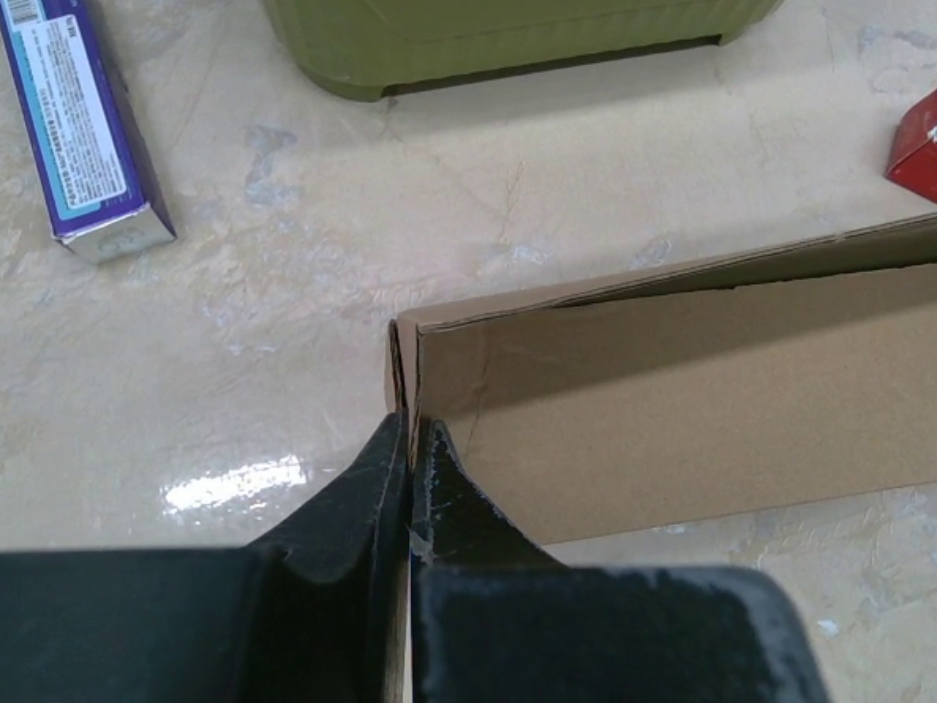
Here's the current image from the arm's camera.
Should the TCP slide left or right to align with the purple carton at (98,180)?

Left.

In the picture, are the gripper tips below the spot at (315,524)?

No.

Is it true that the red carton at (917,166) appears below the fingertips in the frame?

No.

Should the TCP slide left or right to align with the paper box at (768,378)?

Right.

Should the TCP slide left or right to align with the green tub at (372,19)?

Left.

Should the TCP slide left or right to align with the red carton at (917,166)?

Right.

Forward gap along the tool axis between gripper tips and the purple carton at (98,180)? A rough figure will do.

Roughly 19 centimetres.

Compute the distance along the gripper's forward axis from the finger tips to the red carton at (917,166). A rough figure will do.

Roughly 25 centimetres.

